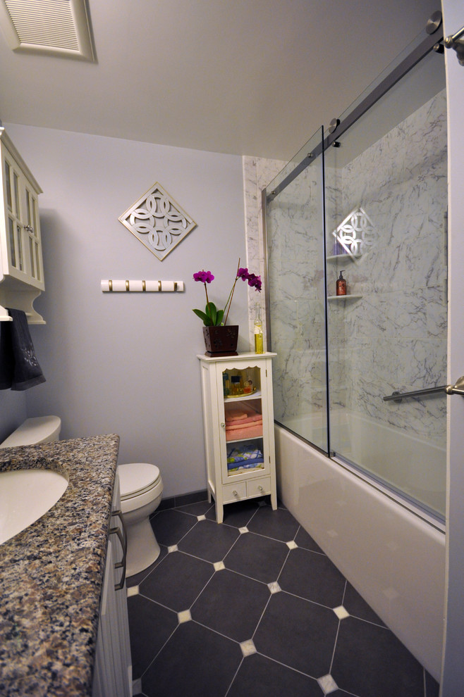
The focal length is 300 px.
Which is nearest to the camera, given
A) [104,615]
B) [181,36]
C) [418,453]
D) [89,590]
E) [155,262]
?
[89,590]

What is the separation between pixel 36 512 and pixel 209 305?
1391 millimetres

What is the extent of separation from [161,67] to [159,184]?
2.11 feet

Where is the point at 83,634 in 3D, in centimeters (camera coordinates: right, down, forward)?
(-18, 36, 37)

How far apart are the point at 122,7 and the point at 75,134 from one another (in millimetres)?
875

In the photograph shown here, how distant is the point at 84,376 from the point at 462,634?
6.48 feet

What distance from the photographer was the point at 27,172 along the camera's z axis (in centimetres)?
146

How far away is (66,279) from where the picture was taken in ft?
6.01

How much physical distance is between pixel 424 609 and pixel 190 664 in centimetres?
85

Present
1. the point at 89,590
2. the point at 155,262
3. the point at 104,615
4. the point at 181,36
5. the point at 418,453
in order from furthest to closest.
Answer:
the point at 155,262, the point at 418,453, the point at 181,36, the point at 104,615, the point at 89,590

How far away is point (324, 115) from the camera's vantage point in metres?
1.77

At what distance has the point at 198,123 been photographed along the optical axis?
1778 mm

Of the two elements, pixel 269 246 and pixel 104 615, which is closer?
pixel 104 615

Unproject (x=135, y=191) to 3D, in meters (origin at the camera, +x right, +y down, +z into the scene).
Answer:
(-0.63, -1.01, 1.93)

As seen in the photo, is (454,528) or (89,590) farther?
(454,528)

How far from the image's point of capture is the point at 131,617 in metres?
1.28

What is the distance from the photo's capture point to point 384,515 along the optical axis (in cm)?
118

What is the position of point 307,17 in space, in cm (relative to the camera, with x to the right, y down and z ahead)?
(30, -132, 119)

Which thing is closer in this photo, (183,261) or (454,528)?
(454,528)

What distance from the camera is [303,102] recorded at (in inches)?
65.0

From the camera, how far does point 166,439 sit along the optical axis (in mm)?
2072

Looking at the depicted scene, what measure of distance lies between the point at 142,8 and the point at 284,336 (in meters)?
1.72

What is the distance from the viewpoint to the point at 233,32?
4.06 ft
